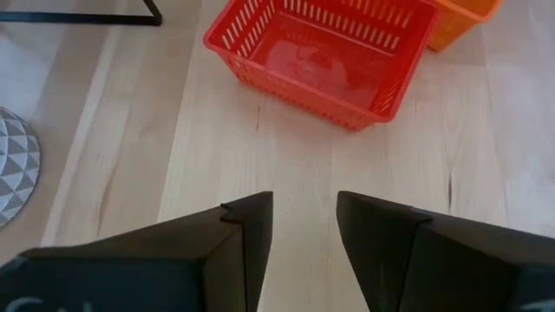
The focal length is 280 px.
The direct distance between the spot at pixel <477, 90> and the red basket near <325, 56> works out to 5.7 in.
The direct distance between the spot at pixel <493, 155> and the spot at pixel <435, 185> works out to 2.4 in.
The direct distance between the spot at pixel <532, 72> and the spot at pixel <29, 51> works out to 20.0 in.
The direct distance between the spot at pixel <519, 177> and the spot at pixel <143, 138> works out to 13.1 in.
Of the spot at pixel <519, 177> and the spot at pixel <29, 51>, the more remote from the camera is the spot at pixel <29, 51>.
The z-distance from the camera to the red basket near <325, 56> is 11.0 in.
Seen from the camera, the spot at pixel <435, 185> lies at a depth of 9.3 in.
